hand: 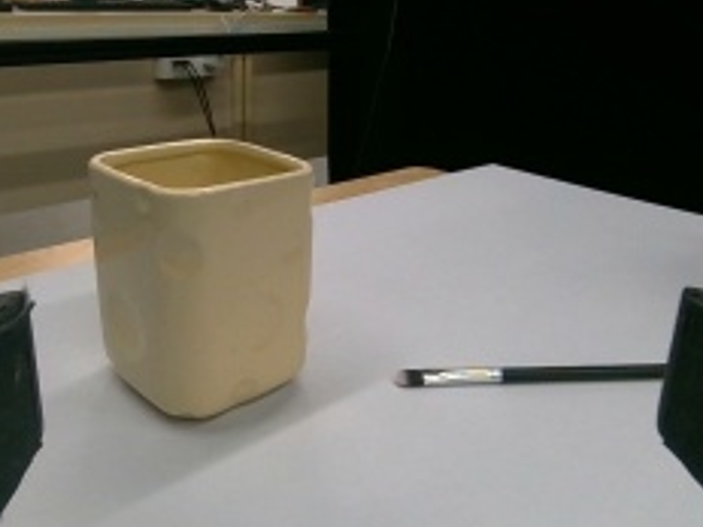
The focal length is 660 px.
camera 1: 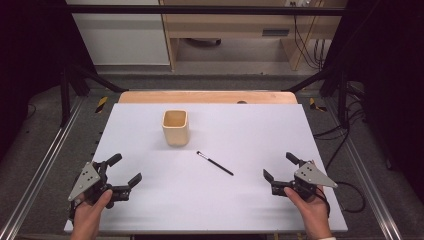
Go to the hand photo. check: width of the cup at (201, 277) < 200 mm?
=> yep
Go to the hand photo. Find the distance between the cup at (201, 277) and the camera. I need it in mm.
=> Approximately 268 mm.
